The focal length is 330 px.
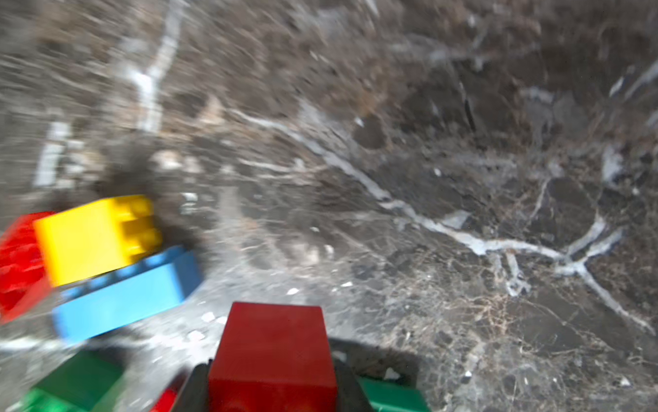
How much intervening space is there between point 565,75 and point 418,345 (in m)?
0.14

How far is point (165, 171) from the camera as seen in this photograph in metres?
0.17

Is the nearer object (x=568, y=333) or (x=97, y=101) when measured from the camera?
(x=97, y=101)

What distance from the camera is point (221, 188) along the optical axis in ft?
0.58

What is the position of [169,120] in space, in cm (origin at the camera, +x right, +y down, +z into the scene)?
(-9.0, -4.4, 17.0)

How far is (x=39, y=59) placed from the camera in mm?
162

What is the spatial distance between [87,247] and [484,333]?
204mm

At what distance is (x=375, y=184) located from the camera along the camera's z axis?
0.18 meters

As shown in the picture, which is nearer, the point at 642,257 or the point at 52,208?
the point at 52,208

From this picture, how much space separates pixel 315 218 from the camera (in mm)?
181

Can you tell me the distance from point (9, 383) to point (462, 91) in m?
0.31

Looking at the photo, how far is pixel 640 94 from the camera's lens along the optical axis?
0.613 feet

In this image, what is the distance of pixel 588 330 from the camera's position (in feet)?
0.64

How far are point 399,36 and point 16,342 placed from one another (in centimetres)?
27.6

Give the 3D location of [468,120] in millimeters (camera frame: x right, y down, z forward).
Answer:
(68, -41, 182)

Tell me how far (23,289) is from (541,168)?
0.27m

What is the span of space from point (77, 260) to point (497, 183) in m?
0.21

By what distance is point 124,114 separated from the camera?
168 mm

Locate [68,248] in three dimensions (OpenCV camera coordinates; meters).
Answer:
(-0.127, 0.020, 0.141)

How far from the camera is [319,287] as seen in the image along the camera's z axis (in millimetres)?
184
